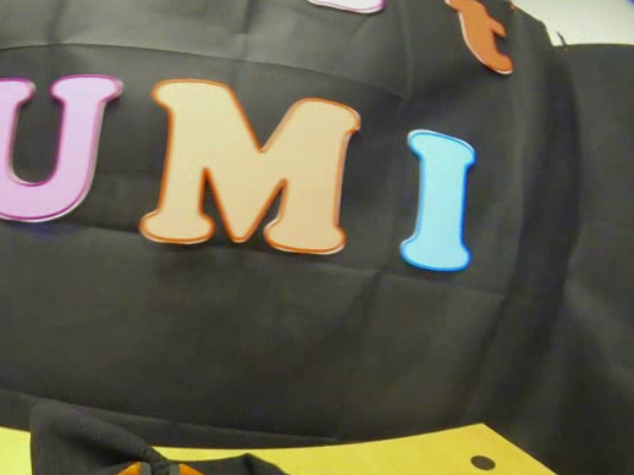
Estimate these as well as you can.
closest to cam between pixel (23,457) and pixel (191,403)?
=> Pixel (23,457), I think.
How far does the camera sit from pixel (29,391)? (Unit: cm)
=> 44.2 centimeters or so.
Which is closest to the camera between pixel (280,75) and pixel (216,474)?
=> I'd say pixel (216,474).
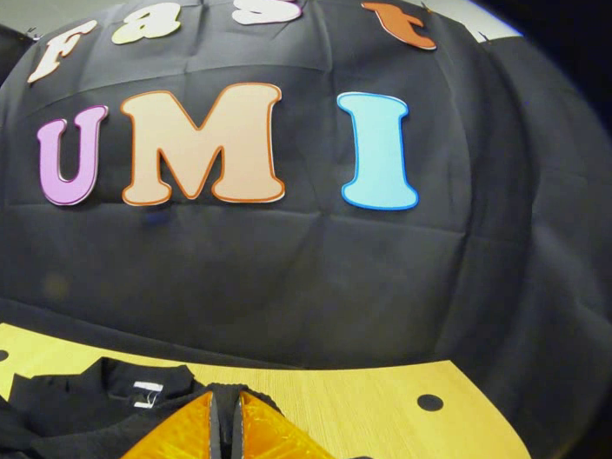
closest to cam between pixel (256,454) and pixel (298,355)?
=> Pixel (256,454), I think.
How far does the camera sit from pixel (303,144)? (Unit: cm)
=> 57.0 centimeters or so.
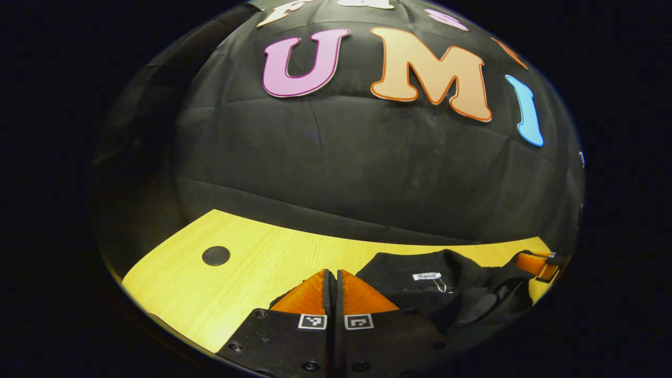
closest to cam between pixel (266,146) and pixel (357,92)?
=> Pixel (357,92), I think.
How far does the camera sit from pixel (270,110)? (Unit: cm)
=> 37.4 centimeters or so.
